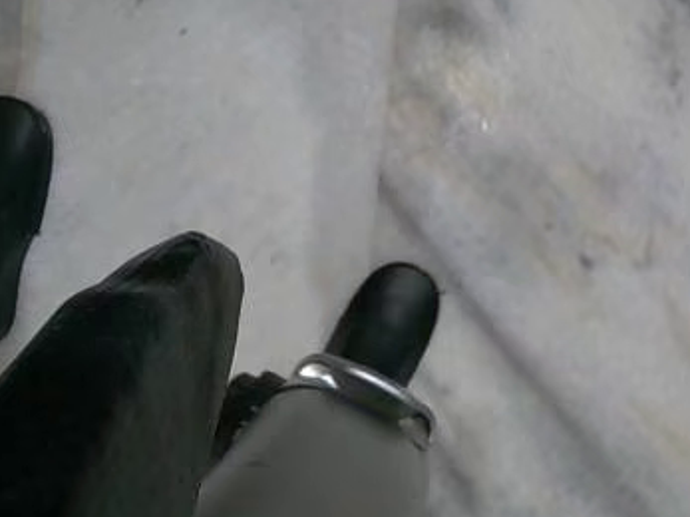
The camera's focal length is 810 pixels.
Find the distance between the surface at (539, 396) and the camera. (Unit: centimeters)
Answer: 63 centimeters
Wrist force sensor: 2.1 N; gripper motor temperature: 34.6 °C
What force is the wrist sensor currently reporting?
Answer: The wrist force sensor is reporting 2.1 N.
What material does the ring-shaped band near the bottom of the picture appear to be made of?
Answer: Shiny, silver-coloured metal
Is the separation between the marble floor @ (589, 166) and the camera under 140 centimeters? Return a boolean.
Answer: true
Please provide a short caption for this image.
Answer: Dark rounded shapes above a pale, veined surface
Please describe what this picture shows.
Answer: The picture shows several dark, rounded shapes and a grey part with a shiny silver band, seen against a pale, marble-like surface with grey veining.
